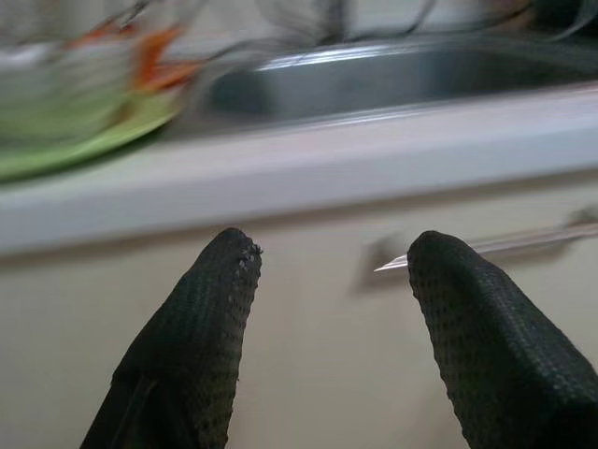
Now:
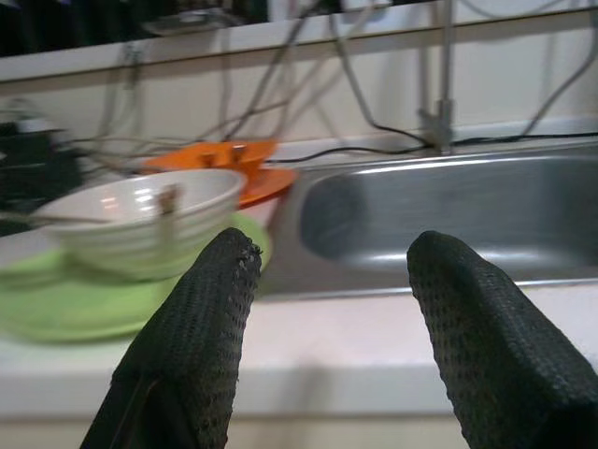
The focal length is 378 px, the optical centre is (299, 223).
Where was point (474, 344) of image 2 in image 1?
on the gripper
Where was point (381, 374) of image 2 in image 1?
[280, 180]
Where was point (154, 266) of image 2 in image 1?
[55, 124]
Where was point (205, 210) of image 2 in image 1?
[101, 61]
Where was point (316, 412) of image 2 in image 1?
[228, 226]
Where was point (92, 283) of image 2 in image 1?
out of view
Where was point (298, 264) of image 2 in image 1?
[204, 125]
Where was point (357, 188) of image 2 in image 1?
[262, 82]
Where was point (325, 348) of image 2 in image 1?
[231, 168]
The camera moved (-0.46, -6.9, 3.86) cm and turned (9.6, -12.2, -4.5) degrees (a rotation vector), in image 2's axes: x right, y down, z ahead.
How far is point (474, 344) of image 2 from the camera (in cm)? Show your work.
Match in image 1: it moves with the camera, so can't triangulate
Depth by eye: about 6.7 cm
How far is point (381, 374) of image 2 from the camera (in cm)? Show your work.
Match in image 1: (280, 180)
Lens distortion: small
With the camera's turn undone = (280, 180) rotated by (-9.6, 12.2, 4.5) degrees = (362, 245)
Disparity in y = 245 - 374 = -129 px
Pixels from centre = 245 - 223 = 22 px
Depth = (focal length * move down - pixels from centre * move ahead) / disparity = (378 * (-6.9) - 22 * 3.86) / (-129) = (-2608.2 - 84.92) / (-129) = -2693.12 / (-129) = 20.9 cm
